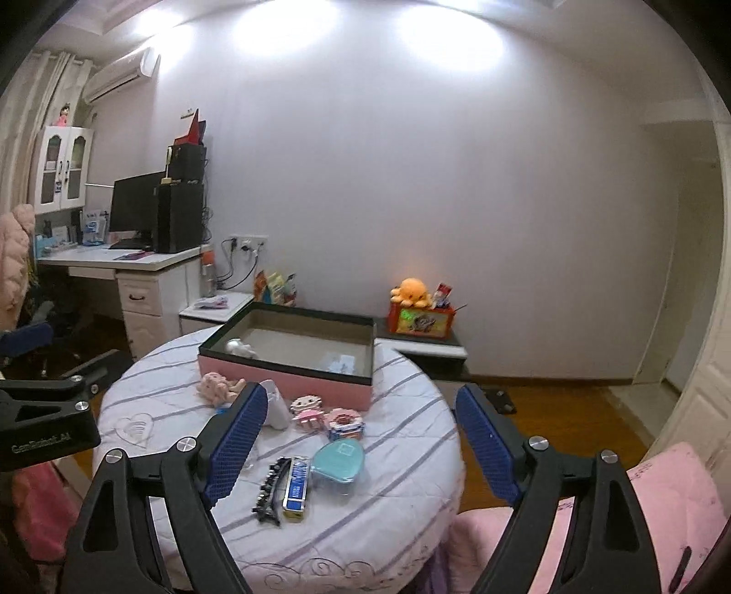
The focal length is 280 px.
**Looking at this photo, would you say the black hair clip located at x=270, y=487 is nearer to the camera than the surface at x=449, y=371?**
yes

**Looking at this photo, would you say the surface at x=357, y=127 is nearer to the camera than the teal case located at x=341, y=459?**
no

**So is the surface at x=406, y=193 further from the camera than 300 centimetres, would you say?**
no

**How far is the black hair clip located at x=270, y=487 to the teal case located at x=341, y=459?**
8.3 centimetres

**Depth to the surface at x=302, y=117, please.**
124.7 centimetres

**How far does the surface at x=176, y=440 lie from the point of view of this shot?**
27.5 centimetres

